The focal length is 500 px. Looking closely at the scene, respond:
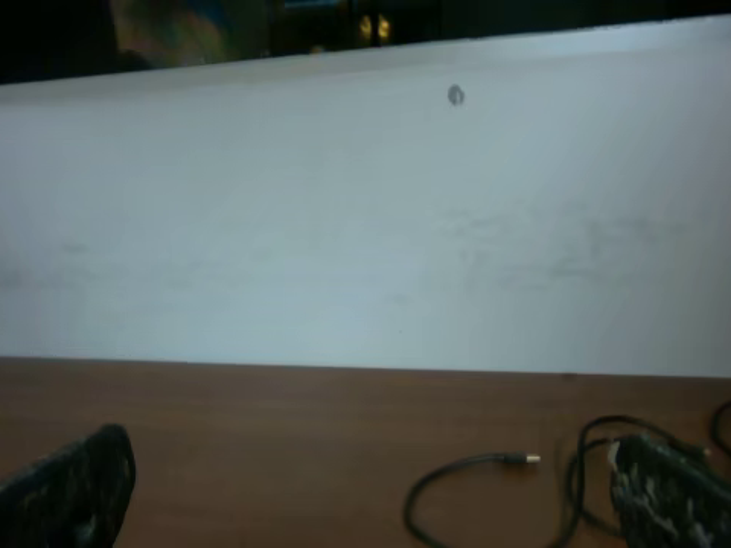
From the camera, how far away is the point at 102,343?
2.393ft

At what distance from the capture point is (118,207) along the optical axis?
654 mm

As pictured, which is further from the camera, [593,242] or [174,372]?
[174,372]

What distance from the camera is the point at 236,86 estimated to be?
0.574 m

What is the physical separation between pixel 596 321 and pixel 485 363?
14.2 cm

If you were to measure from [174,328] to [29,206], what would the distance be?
0.834 feet

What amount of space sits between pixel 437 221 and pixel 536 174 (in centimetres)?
12.1

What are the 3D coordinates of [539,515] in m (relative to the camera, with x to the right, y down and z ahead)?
(0.144, 0.199, 0.401)

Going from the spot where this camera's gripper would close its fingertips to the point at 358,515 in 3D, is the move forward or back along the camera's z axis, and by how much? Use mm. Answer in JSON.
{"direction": "forward", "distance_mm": 322}

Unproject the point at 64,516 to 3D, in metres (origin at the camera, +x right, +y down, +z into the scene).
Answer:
(-0.046, 0.037, 0.076)

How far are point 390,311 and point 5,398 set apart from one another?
0.514 meters

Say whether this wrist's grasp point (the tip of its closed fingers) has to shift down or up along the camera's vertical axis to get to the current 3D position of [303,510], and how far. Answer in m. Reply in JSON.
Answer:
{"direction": "down", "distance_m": 0.170}

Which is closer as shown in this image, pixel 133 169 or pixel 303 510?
pixel 303 510

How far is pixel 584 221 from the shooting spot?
547mm

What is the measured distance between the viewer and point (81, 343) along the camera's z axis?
737mm

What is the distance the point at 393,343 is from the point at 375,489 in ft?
0.731

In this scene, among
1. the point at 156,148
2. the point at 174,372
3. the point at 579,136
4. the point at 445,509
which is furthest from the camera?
the point at 174,372

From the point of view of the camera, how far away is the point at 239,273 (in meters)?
0.650

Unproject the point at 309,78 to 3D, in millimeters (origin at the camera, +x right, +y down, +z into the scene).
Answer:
(-62, -220, 556)

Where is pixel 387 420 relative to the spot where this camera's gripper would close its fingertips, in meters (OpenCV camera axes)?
(0.022, 0.126, 0.447)

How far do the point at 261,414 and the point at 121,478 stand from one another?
50.1 centimetres

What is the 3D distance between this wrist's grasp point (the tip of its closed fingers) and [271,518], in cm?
37.8

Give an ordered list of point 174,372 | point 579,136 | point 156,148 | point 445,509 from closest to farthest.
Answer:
point 445,509 → point 579,136 → point 156,148 → point 174,372

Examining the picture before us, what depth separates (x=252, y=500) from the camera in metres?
0.444

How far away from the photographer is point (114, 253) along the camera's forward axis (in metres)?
0.677

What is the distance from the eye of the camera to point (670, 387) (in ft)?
1.829
